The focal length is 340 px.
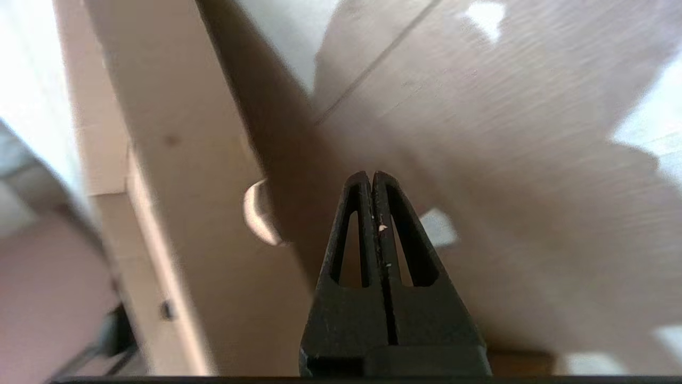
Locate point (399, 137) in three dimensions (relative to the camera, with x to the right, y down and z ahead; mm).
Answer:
(28, -27, 170)

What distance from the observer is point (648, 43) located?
97 mm

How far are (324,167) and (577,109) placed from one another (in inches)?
5.41

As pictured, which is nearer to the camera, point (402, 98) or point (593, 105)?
point (593, 105)

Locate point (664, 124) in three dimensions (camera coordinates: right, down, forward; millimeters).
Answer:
(99, -21, 104)

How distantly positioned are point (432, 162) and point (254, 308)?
4.06 inches

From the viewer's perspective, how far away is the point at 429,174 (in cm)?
17.1

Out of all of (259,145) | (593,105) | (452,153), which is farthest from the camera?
(259,145)

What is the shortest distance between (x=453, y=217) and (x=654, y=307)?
0.085 m

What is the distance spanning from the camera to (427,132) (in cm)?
15.9

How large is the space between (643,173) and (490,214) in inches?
2.31

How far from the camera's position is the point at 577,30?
4.14 inches

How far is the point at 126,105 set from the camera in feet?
0.438

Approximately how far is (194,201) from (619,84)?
153 millimetres

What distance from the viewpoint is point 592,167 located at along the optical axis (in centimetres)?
12.4

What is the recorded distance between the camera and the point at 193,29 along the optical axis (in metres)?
0.154

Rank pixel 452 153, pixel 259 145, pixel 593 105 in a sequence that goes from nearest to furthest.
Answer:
pixel 593 105
pixel 452 153
pixel 259 145

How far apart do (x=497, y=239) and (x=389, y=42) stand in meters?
0.104

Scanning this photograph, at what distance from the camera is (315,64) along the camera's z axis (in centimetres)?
17.8

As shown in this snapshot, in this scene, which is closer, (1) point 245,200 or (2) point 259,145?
(1) point 245,200

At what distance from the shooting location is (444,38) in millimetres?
131

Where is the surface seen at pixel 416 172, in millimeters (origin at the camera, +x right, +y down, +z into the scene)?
(38, -11, 175)

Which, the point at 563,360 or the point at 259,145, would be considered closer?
the point at 563,360
